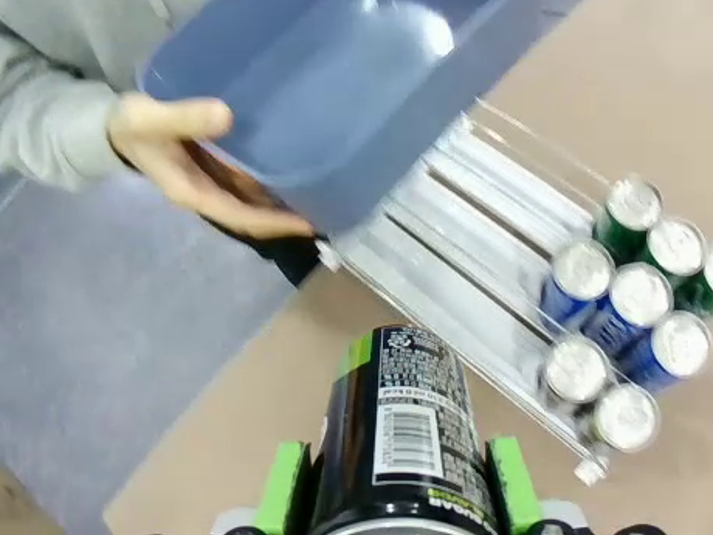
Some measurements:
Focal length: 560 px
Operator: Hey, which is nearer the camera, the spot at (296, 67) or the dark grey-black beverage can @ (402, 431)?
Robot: The dark grey-black beverage can @ (402, 431).
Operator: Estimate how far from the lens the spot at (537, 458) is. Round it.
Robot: Around 51 cm.
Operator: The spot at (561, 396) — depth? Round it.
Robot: Around 41 cm.
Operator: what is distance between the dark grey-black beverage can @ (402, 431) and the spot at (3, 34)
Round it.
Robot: Around 50 cm.
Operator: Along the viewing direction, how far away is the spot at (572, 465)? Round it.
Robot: Around 50 cm.
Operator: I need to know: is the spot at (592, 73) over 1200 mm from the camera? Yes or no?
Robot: No.
